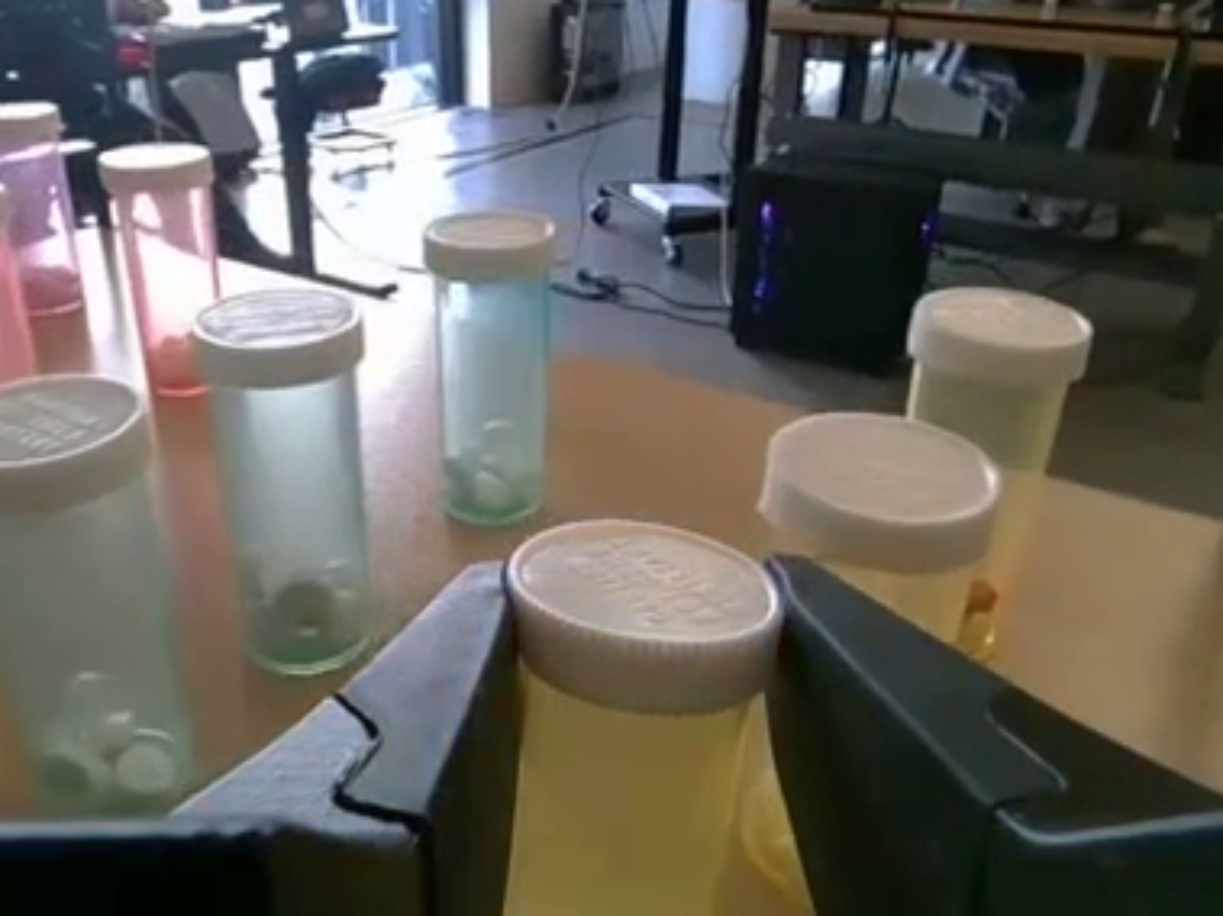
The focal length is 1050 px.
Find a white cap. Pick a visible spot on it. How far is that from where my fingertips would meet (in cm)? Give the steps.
Where the fingertips would meet: pixel (650, 602), depth ≈ 10.9 cm
White cap: pixel (646, 611), depth ≈ 9.4 cm
Forward = object depth - fingertip depth = 9.4 - 10.9 = -1.5 cm
Right of the fingertips ≈ -0.2 cm
Down from the fingertips ≈ -0.2 cm
Straight-line distance = √(forward² + right² + down²) = √((-1.5)² + (-0.2)² + (-0.2)²) = 1.5 cm
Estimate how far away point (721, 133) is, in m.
3.966
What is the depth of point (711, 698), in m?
0.090
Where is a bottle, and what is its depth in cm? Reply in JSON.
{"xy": [488, 249], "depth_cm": 19.3}
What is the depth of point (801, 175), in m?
2.606
